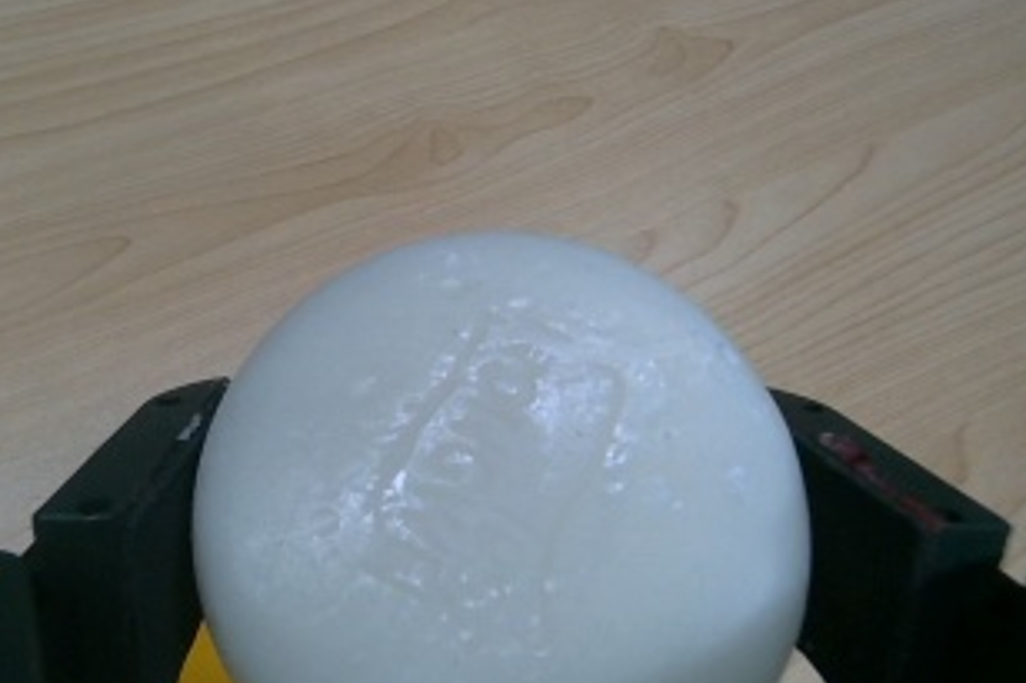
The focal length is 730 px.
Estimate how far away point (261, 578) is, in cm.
7.0
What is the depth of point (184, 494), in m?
0.08
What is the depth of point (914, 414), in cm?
21.6
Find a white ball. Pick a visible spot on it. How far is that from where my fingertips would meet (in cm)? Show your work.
Where the fingertips would meet: pixel (468, 435), depth ≈ 11.4 cm
White ball: pixel (501, 518), depth ≈ 6.9 cm
Forward = object depth − fingertip depth = 6.9 − 11.4 = -4.5 cm
Right of the fingertips ≈ -0.1 cm
Down from the fingertips ≈ 0.5 cm
Distance = √(forward² + right² + down²) = √((-4.5)² + (-0.1)² + 0.5²) = 4.5 cm
